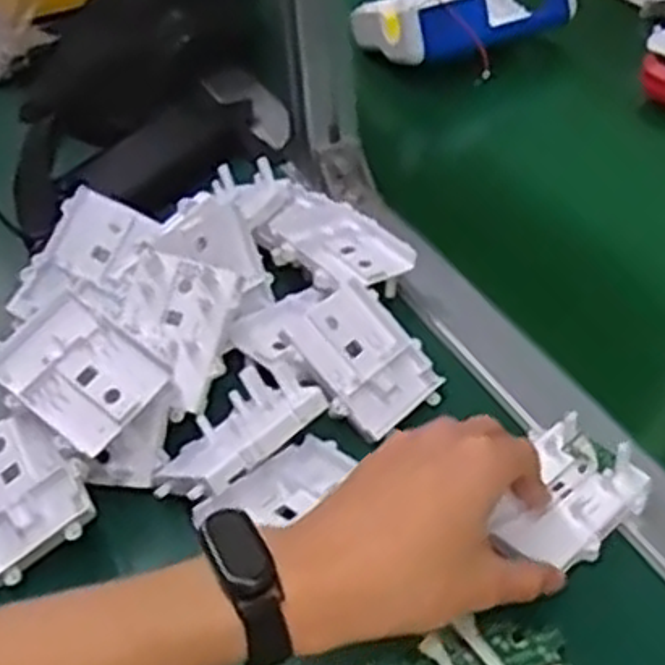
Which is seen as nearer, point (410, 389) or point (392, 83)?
point (410, 389)

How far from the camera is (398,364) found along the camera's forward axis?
1.821 ft

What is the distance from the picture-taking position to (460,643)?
0.428m

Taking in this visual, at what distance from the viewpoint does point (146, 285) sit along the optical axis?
54.5 centimetres

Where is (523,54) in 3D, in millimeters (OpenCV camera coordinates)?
(170, -248, 859)

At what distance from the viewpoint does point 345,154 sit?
2.341 feet

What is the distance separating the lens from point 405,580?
0.385 meters

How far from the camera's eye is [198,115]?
83.1 centimetres

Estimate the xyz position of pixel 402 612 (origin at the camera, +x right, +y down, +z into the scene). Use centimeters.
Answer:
(2.7, 11.0, 38.6)

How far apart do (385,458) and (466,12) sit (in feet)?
1.723

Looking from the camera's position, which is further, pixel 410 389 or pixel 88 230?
pixel 88 230

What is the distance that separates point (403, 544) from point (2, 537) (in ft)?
0.711

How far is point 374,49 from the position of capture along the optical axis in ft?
2.858

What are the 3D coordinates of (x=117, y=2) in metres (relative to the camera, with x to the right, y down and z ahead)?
(-0.197, -0.303, 0.900)

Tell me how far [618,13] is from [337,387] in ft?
1.727

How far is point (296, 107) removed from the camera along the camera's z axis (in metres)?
0.693

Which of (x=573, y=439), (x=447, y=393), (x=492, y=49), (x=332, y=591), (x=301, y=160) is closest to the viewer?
(x=332, y=591)

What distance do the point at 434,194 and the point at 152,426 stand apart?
491mm

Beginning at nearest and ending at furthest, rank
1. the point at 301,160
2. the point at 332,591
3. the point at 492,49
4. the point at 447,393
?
the point at 332,591
the point at 447,393
the point at 301,160
the point at 492,49

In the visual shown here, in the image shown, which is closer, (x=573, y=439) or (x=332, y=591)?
(x=332, y=591)

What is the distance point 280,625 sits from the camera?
0.362 m

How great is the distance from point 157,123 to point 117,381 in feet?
1.173

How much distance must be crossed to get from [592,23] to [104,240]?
19.87 inches
